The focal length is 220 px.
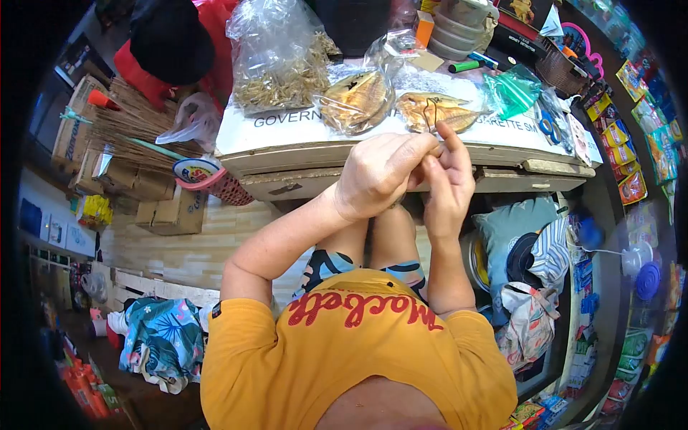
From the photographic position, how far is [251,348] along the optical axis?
7.10 inches

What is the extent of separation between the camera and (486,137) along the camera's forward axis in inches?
12.57

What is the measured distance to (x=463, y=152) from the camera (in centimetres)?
20.7

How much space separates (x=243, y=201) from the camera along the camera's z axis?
3.250 ft

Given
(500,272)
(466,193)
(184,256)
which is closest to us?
(466,193)

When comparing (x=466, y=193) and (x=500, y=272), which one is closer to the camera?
(x=466, y=193)

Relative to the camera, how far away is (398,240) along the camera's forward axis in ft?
1.816

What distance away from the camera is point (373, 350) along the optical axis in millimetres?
213

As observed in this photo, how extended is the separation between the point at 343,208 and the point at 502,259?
22.16 inches

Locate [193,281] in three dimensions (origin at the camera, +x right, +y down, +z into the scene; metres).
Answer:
(-0.944, 0.392, 0.967)

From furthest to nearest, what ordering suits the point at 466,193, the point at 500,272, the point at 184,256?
1. the point at 184,256
2. the point at 500,272
3. the point at 466,193

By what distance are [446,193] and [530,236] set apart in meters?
0.560

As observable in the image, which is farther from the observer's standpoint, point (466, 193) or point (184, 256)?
point (184, 256)

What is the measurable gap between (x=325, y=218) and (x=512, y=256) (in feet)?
1.931

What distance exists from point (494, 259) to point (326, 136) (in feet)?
1.923

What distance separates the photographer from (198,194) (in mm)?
978

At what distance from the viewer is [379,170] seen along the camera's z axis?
184 millimetres

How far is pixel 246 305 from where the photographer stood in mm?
231

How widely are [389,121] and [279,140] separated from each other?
175 millimetres

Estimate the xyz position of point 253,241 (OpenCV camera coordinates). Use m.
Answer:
(-0.148, 0.039, 0.291)

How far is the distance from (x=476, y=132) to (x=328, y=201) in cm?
28.0

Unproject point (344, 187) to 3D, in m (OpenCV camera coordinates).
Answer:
(-0.013, -0.028, 0.229)
